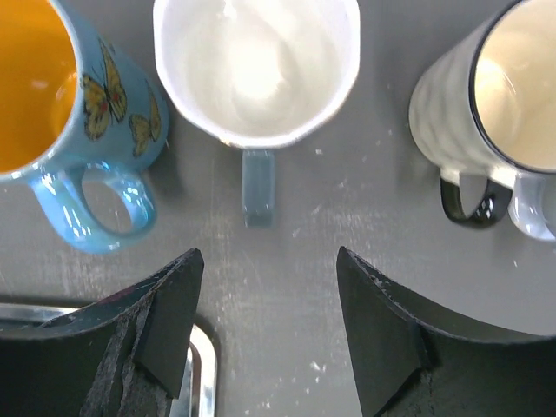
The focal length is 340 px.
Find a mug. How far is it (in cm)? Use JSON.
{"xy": [83, 116], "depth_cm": 13.4}
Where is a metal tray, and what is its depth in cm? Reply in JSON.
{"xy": [195, 401], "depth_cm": 25.7}
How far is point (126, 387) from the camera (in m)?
0.07
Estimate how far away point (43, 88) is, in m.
0.21
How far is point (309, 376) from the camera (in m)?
0.26
